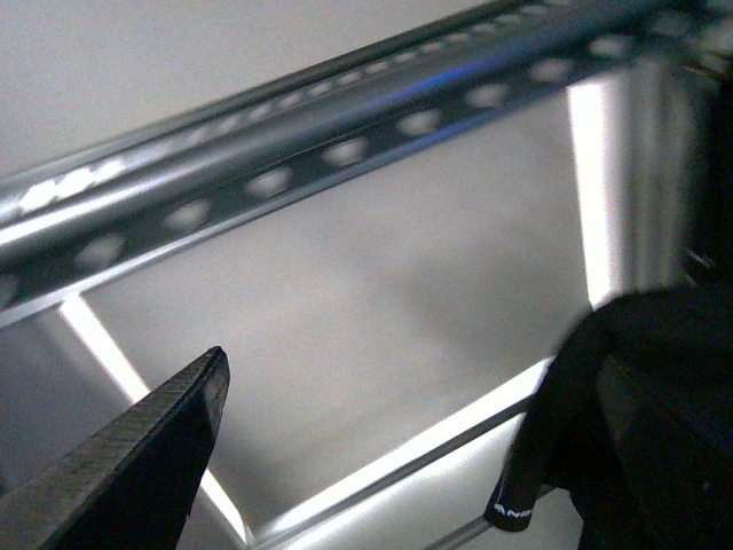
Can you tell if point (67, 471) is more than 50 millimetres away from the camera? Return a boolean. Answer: True
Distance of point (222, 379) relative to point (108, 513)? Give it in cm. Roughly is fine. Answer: 4 centimetres
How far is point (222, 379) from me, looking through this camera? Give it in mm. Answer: 94 millimetres
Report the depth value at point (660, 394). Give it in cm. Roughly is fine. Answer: 8 centimetres
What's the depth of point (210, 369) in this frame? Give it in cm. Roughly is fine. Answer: 9 centimetres
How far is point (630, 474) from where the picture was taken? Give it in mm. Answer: 88 millimetres
